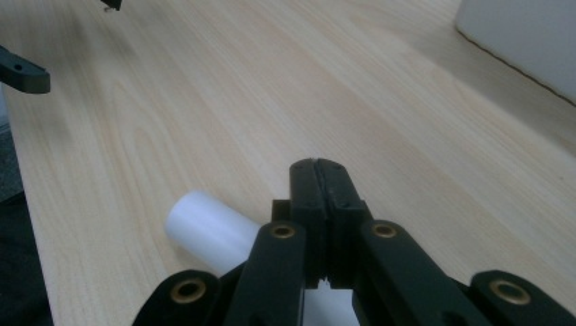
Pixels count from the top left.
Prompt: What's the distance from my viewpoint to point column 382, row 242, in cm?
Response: Somewhere near 6.6 cm.

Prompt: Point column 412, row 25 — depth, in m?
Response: Depth: 0.219 m.

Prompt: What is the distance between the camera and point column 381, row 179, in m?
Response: It's roughly 0.156 m from the lens.

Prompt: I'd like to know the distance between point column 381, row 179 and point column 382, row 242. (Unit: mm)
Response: Close to 95 mm.

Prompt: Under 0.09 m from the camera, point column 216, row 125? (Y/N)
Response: N

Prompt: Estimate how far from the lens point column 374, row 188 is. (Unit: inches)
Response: That's 6.1 in.

